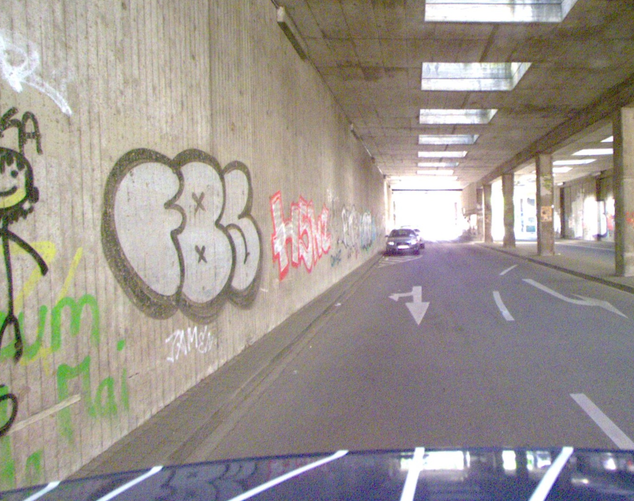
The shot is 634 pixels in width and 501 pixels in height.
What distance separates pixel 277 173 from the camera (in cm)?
697

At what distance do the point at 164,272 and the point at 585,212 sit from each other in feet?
114

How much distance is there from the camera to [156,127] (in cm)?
401

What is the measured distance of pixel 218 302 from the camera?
5.10 m

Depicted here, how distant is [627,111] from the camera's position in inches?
343

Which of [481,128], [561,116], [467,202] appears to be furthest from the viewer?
[467,202]

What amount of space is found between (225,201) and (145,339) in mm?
1868

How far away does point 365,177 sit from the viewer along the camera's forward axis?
1816 cm

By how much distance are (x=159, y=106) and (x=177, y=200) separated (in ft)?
2.67

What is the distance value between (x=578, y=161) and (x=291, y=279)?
22.6m

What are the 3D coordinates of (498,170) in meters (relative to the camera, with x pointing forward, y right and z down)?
(23.96, 10.76, -4.70)

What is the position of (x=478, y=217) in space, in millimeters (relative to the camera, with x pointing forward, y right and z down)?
(33039, 13021, -2580)

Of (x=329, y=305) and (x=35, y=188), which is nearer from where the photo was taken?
(x=35, y=188)

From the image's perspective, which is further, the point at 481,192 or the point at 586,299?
the point at 481,192

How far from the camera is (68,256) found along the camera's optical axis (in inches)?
124

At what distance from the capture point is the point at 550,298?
842 cm

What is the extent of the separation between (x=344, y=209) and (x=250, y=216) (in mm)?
7388

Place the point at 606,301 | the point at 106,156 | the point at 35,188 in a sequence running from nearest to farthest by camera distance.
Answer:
the point at 35,188 → the point at 106,156 → the point at 606,301

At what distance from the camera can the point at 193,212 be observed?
4.58 metres

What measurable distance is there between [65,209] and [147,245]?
84cm

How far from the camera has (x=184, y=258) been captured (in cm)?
440

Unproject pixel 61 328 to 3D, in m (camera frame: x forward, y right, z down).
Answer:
(3.08, -1.45, 0.45)

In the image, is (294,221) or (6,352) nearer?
(6,352)
